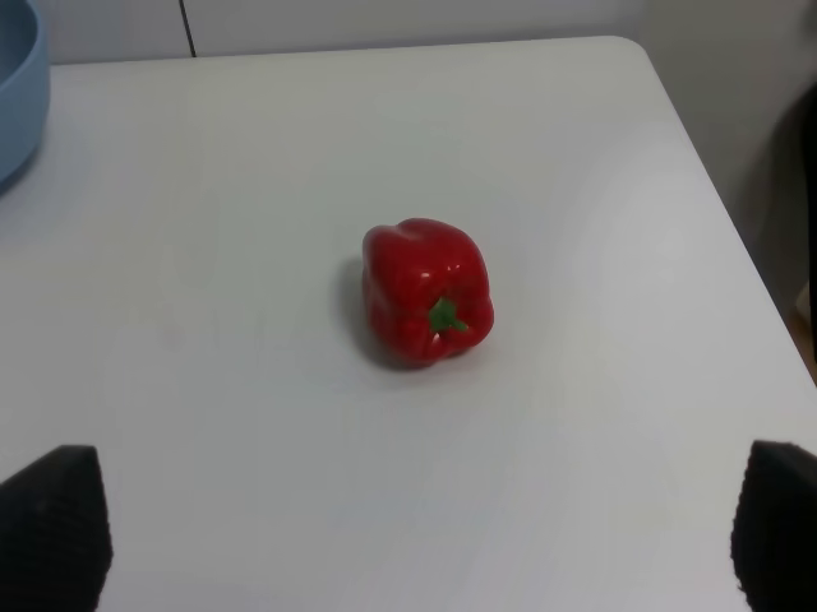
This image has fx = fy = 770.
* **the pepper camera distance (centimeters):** 42.0
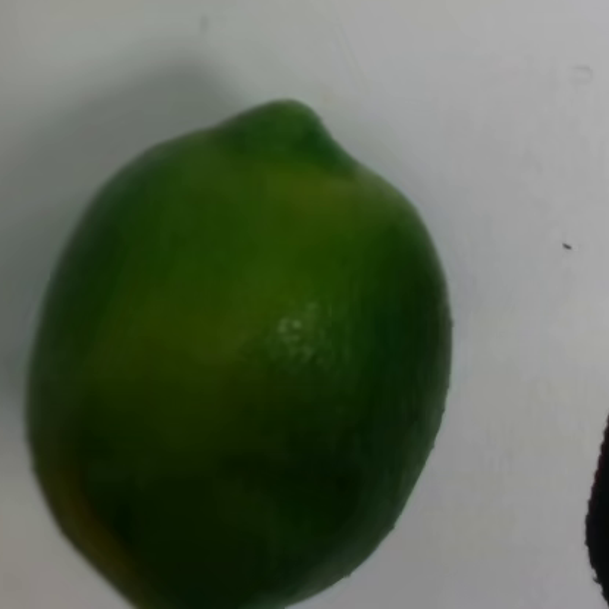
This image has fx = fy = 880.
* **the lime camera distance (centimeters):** 11.7
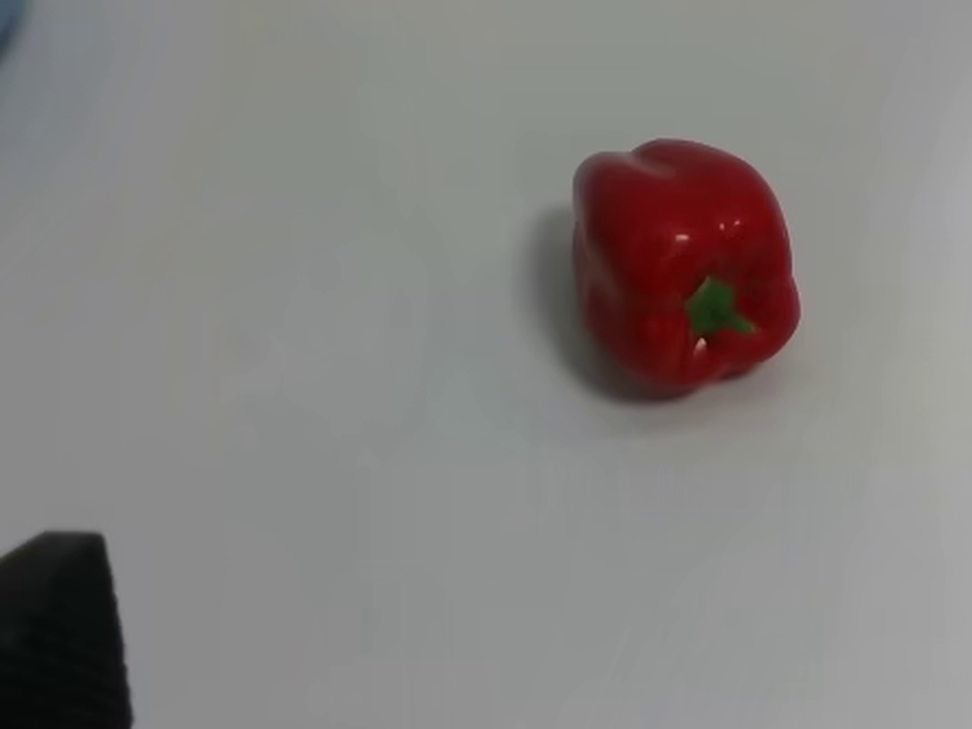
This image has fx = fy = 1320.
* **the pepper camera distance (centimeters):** 42.0
